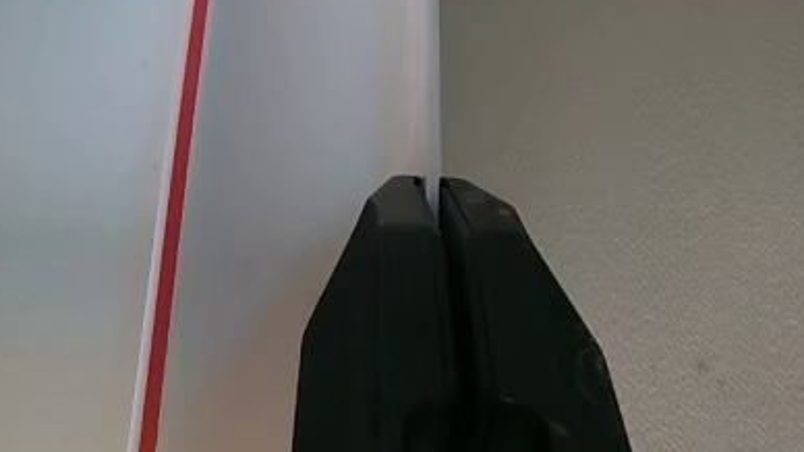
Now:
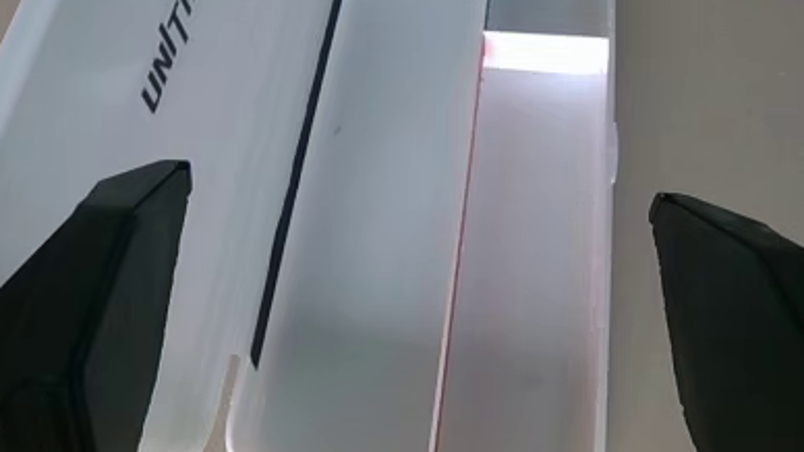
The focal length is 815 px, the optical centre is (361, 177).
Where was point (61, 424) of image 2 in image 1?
on the gripper
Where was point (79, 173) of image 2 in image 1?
out of view
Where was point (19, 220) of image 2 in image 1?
out of view
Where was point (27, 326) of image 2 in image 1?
on the gripper
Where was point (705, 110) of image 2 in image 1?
out of view
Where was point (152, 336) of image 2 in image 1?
on the gripper
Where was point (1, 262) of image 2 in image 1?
out of view
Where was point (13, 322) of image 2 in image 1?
on the gripper
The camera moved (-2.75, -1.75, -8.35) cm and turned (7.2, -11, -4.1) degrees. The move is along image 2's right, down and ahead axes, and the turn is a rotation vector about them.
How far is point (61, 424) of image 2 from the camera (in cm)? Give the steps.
Match in image 1: it moves with the camera, so can't triangulate
Depth: about 7.9 cm
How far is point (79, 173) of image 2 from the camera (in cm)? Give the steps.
Match in image 1: out of view, so can't triangulate
Depth: about 15.7 cm
